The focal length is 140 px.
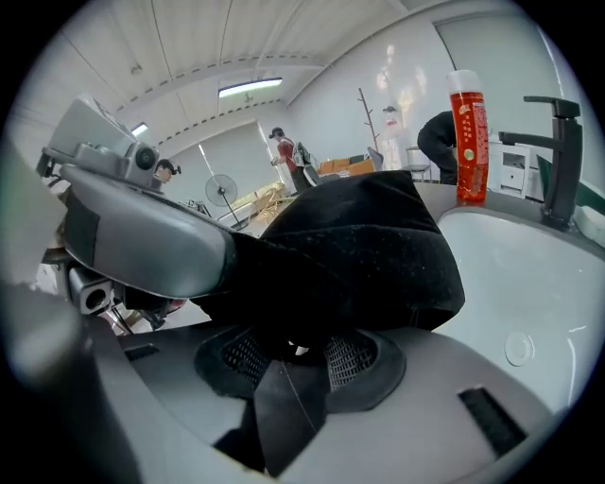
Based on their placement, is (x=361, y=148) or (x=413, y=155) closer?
(x=413, y=155)

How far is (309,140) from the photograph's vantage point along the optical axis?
3.628 m

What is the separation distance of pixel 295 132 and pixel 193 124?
113.46 inches

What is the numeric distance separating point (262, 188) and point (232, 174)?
0.968 meters

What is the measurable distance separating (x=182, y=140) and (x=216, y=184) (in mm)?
1660

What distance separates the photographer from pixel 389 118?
168.7 centimetres

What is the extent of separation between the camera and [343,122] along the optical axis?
251.0 cm

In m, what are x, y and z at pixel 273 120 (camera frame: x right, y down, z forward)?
(-0.838, -3.486, 3.462)

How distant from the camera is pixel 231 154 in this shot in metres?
3.372

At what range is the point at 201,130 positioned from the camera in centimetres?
272.6

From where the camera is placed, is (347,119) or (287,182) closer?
(347,119)

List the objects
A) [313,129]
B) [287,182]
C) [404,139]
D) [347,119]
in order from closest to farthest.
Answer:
[404,139], [347,119], [313,129], [287,182]

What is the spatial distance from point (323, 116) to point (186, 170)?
12.187ft

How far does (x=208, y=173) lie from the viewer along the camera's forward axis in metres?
3.221

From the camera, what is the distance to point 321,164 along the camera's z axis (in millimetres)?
3681

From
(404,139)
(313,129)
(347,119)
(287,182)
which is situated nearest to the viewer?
(404,139)

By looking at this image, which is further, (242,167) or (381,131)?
(242,167)

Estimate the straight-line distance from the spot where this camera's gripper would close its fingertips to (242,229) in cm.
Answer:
356.6

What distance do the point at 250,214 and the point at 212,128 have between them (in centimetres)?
264.5

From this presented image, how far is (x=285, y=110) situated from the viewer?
3.456 meters

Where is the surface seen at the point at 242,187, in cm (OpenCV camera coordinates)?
(-172.1, -147.5, 382.2)

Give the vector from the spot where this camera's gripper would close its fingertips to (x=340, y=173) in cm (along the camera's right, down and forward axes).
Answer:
(80.9, -140.8, 265.4)

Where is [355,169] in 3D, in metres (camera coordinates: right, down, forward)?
(1.033, -1.328, 2.496)

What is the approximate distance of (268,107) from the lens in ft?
10.651

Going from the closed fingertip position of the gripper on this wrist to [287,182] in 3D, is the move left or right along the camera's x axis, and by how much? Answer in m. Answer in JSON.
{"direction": "left", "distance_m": 0.441}

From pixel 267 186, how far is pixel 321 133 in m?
2.164
